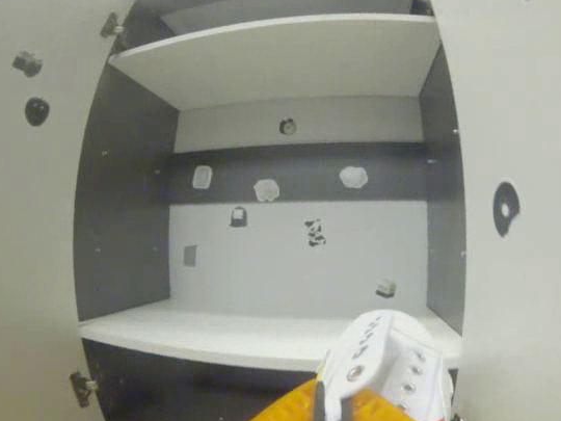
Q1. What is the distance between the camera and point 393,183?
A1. Roughly 55.8 centimetres from the viewpoint.

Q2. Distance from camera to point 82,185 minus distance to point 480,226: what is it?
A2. by 16.9 centimetres

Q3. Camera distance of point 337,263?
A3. 56.3 centimetres.

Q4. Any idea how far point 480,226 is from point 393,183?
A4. Approximately 32.5 centimetres.

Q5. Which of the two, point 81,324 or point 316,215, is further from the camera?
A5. Point 316,215 is further away.

